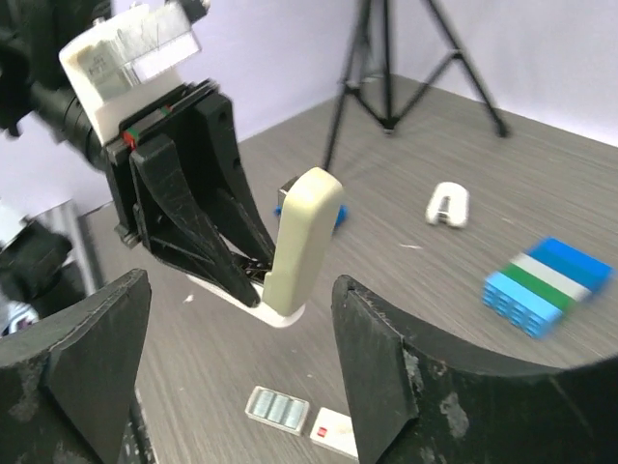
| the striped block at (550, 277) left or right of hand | right |
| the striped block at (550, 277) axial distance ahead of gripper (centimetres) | 14.4 |
